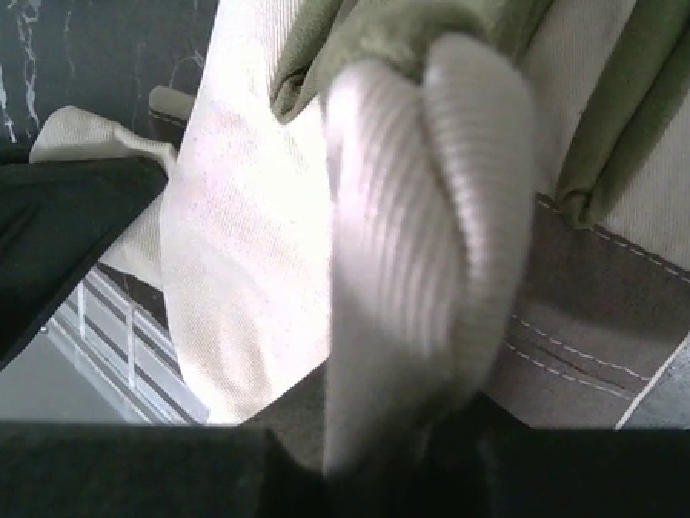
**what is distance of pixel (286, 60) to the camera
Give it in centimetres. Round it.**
14

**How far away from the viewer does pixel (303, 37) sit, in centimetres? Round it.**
13

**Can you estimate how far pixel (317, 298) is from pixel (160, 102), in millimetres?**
117

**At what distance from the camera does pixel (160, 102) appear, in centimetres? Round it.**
23

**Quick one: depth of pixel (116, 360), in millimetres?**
374

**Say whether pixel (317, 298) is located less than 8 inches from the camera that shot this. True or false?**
True.

